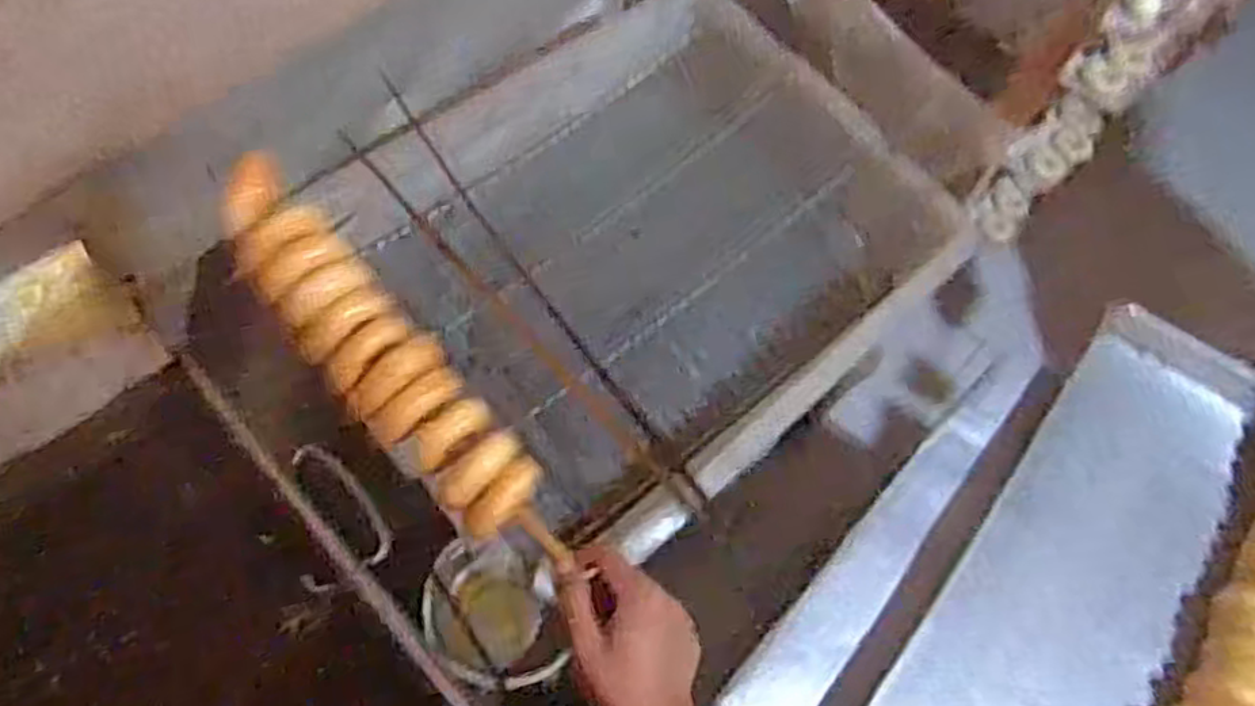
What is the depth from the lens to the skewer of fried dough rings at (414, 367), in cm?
68.5
